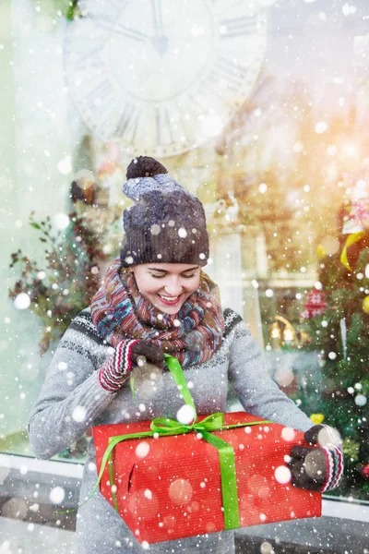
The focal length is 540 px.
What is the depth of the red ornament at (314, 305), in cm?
234.4
